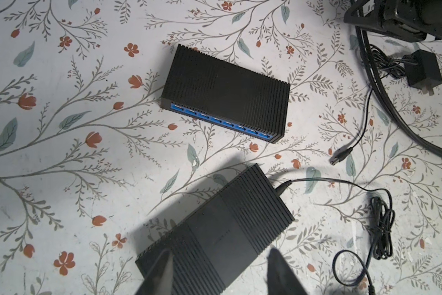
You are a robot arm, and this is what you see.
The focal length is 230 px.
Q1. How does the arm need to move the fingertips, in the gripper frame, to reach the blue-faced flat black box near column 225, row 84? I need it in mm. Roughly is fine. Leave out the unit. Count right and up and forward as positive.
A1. (+10, +13, +193)

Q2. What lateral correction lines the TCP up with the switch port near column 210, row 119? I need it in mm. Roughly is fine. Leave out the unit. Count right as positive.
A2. -7

